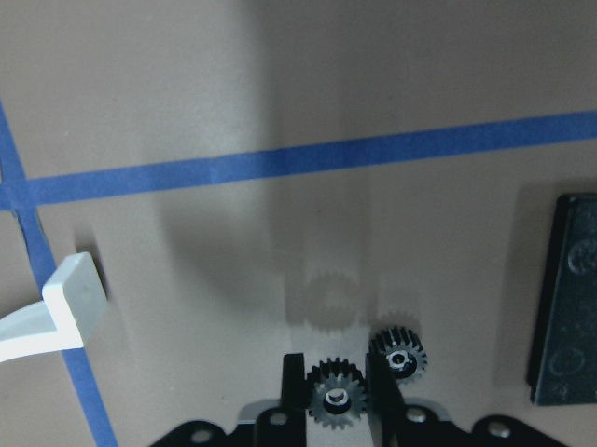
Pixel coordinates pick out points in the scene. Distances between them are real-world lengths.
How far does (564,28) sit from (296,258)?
0.391ft

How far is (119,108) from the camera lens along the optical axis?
0.482ft

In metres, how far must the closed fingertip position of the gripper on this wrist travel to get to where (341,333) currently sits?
0.02

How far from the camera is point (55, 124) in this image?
0.15 metres

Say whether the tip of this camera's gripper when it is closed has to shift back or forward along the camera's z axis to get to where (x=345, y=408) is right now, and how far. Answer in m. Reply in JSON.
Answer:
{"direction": "back", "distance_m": 0.028}

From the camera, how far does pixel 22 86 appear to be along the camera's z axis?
14.4 cm

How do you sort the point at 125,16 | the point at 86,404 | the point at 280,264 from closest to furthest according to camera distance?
the point at 125,16, the point at 280,264, the point at 86,404

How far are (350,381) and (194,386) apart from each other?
8.1 cm

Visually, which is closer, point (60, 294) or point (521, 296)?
point (60, 294)

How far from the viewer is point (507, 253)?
165mm

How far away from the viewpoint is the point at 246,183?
15.6cm

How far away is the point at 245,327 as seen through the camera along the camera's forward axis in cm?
17.5

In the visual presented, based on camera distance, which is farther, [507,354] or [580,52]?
[507,354]

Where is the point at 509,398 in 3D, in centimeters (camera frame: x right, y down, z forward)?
(9.1, 7.6, 18.8)

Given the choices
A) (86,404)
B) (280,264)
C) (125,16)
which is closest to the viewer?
(125,16)

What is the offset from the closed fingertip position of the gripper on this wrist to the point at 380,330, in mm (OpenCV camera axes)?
(20, -15, 16)

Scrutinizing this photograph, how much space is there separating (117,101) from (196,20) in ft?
0.12

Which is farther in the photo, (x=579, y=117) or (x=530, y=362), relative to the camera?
(x=530, y=362)

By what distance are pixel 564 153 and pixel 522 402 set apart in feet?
0.36

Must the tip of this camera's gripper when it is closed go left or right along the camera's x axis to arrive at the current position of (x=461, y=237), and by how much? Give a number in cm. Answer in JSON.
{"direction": "right", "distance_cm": 4.8}

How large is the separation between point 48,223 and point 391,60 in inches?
5.35

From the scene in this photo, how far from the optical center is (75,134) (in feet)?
0.49

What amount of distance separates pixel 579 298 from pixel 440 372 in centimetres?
6.1

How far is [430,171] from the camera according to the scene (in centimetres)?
15.5

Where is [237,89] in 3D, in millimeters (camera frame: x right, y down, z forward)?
(-21, -46, 145)

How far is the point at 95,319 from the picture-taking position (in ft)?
0.52

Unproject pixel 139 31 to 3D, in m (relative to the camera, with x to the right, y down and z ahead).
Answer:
(-0.052, -0.063, 0.139)
